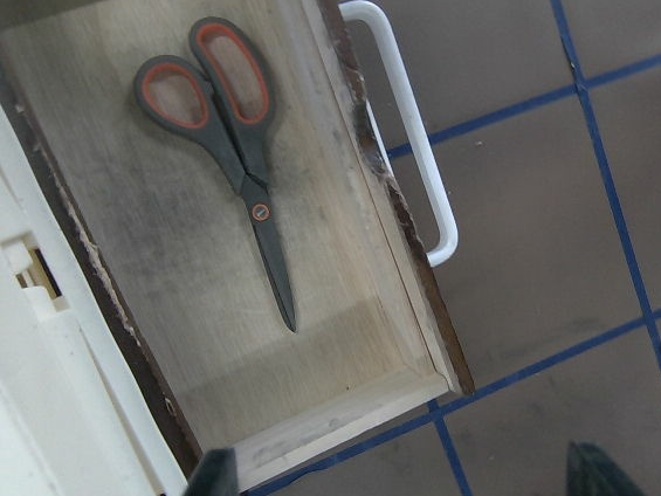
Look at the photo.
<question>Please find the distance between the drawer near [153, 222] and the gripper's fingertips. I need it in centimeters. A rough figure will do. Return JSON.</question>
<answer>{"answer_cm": 24}</answer>
